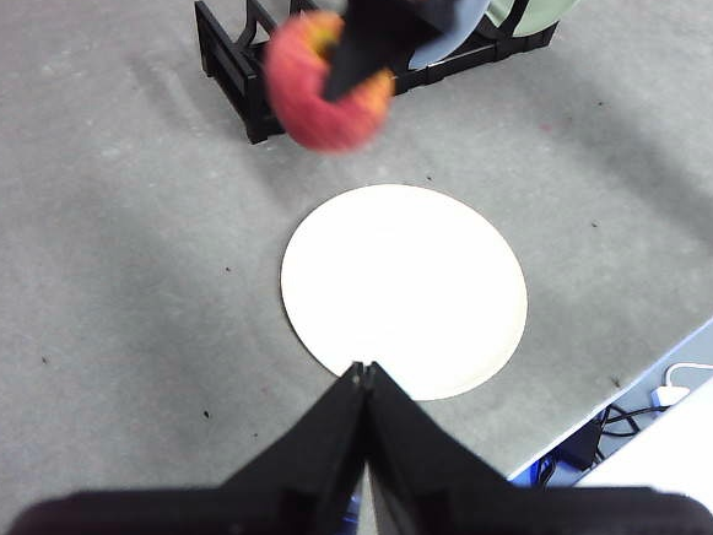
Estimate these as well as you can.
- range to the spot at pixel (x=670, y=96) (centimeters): 65.8
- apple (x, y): (x=318, y=81)
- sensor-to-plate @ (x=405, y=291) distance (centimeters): 47.0
